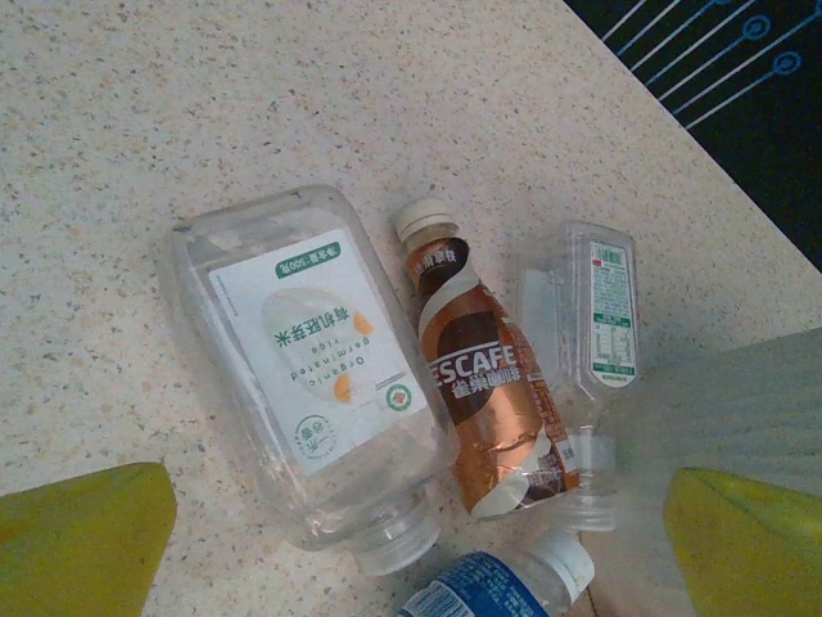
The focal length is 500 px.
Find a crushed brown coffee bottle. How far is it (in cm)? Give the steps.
Position in the image: (479, 392)
Endpoints: (443, 204), (525, 507)
Span in the image = √((525 − 443)² + (507 − 204)²) = 314 px
Physical span ≈ 15.7 cm
Depth = focal length × physical span ÷ span in the image = 500 × 15.7 ÷ 314 = 25.0 cm
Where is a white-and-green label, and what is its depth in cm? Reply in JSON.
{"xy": [308, 387], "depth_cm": 19.8}
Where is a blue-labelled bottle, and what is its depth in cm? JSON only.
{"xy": [495, 591], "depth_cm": 20.6}
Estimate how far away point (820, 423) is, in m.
0.200
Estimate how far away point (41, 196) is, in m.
0.220
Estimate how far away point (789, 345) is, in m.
0.244
